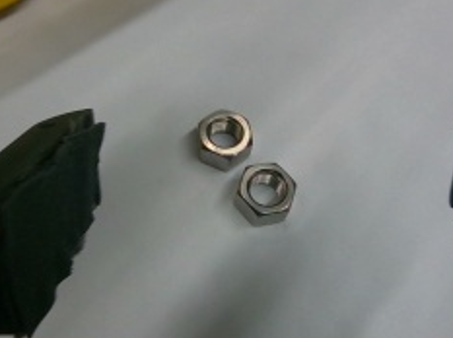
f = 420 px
Measured across, the small steel hex nut located at (x=263, y=173) comes to 2.0 centimeters.
The distance between the lens and the small steel hex nut located at (x=263, y=173) is 16.7 centimeters.
